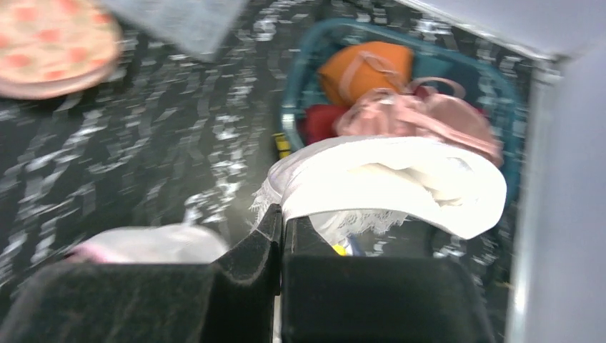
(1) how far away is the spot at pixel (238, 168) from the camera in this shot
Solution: 0.473 meters
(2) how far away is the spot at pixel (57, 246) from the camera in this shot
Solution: 0.405 meters
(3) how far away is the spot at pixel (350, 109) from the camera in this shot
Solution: 0.467 meters
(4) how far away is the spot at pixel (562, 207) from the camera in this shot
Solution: 0.535 meters
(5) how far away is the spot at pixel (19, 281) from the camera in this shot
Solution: 0.389 meters
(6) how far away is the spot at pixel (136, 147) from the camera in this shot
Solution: 0.453 meters
